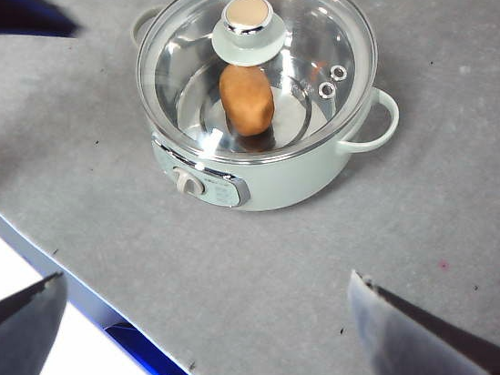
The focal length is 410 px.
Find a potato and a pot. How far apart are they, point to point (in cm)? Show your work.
Potato: at (246, 98), depth ≈ 43.6 cm
Pot: at (283, 184), depth ≈ 41.6 cm
Gap across the image ≈ 9.9 cm
Depth gap = 43.6 - 41.6 = 2.0 cm
Total distance = sqrt(gap across the image^2 + depth gap^2) = sqrt(9.9^2 + 2.0^2) = 10.1 cm
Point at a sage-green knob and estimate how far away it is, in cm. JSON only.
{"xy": [246, 25], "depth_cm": 36.1}
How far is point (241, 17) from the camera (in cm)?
36.4
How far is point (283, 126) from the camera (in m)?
0.500
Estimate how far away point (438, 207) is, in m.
0.473
